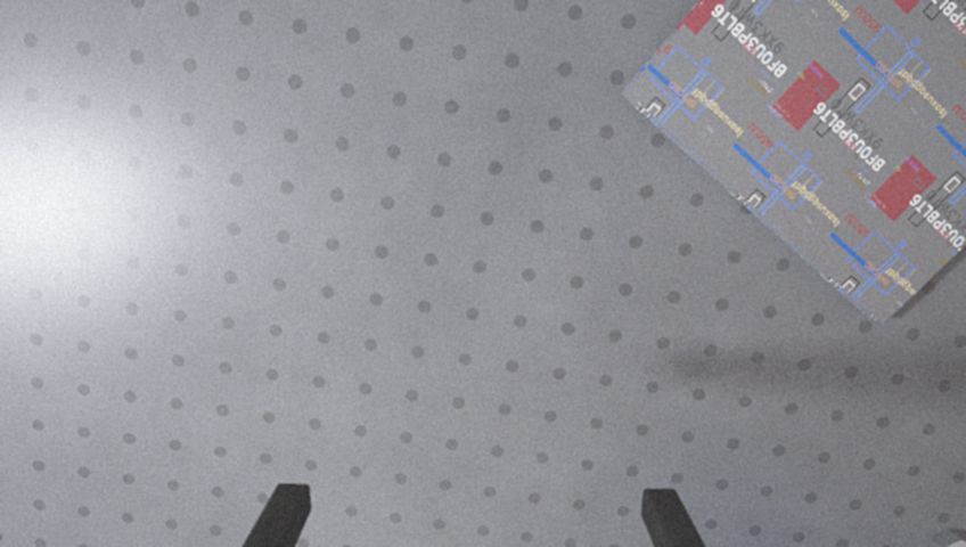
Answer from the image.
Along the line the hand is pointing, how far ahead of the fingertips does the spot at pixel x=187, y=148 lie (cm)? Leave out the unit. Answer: 10.2
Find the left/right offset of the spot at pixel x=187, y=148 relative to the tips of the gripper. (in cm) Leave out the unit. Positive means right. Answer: -11.7
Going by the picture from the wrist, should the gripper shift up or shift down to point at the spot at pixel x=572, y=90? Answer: up
